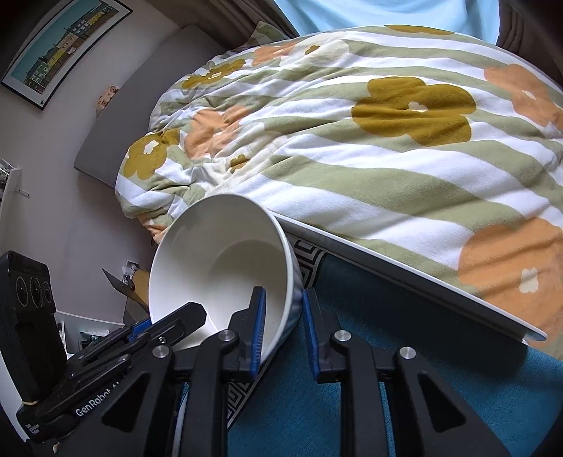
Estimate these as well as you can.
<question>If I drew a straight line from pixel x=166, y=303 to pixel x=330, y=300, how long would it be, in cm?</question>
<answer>12.0 centimetres</answer>
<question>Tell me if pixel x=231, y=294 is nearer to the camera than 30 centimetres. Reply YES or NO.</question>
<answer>YES</answer>
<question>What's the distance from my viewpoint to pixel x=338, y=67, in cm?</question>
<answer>46.3 centimetres</answer>
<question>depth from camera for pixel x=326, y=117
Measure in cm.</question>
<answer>41.4 centimetres</answer>
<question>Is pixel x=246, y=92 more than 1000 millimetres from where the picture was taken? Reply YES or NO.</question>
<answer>NO</answer>
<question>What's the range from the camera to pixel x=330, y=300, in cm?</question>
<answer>13.5 centimetres</answer>
